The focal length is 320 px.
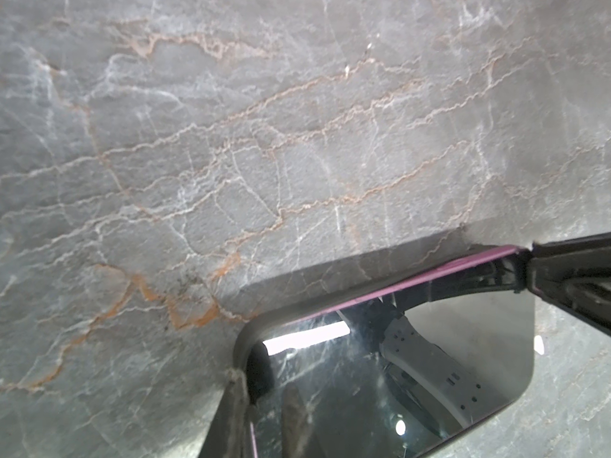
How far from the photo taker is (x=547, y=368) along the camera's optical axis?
207 mm

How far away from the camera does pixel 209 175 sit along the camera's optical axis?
10.3 centimetres

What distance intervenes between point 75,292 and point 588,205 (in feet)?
0.92

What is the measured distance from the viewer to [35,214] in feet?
0.26

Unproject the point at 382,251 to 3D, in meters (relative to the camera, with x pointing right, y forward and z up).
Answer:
(0.032, 0.142, -0.009)

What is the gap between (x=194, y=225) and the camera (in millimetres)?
102

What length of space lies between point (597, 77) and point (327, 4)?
0.20 m

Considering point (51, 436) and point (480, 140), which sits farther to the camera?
point (480, 140)

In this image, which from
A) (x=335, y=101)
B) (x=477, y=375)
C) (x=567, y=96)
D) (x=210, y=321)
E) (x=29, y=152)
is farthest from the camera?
(x=567, y=96)

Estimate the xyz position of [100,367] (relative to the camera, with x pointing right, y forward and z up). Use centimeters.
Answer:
(-6.2, 9.0, -3.9)

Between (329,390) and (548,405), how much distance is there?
0.533ft

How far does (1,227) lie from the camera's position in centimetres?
7.6

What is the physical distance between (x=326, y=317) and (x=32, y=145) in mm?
105

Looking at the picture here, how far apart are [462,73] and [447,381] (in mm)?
134

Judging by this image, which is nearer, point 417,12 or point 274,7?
point 274,7

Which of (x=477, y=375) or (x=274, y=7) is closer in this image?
(x=274, y=7)

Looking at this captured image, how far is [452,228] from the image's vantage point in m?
0.16

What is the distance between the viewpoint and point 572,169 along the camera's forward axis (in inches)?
8.37

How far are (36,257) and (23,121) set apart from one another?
0.04 metres

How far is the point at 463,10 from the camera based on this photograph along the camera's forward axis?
161 mm

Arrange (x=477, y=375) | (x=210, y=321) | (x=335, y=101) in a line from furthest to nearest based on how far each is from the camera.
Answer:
(x=477, y=375)
(x=335, y=101)
(x=210, y=321)

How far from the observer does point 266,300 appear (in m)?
0.12

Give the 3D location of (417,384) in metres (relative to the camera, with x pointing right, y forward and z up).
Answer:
(0.045, 0.141, -0.060)
